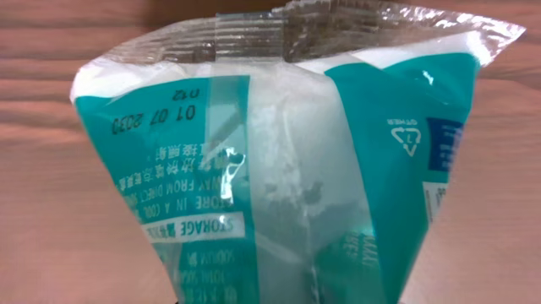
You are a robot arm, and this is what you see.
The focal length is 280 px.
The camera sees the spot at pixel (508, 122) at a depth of 12.2cm.
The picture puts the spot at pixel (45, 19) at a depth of 11.6cm.
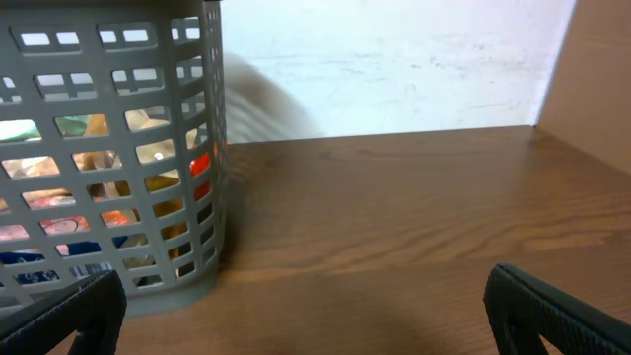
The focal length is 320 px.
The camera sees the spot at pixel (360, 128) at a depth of 63.5cm.
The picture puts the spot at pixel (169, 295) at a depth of 27.6cm.
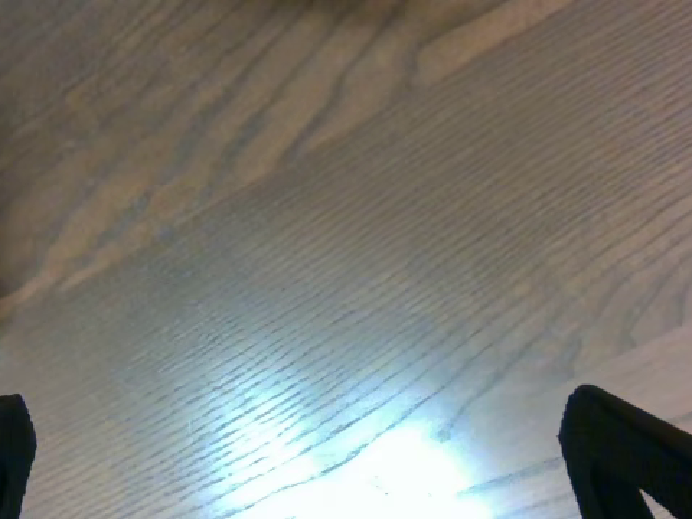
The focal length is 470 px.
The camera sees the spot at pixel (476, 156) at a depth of 24.8cm.
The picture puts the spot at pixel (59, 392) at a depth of 25.7cm.
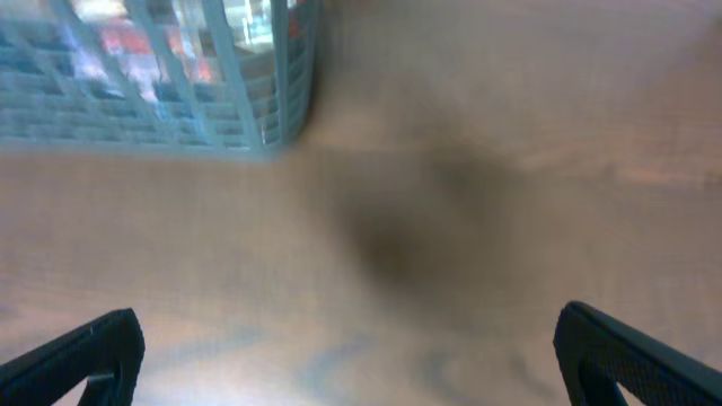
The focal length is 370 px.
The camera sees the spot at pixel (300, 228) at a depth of 33.3cm.
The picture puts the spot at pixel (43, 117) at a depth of 26.9cm.
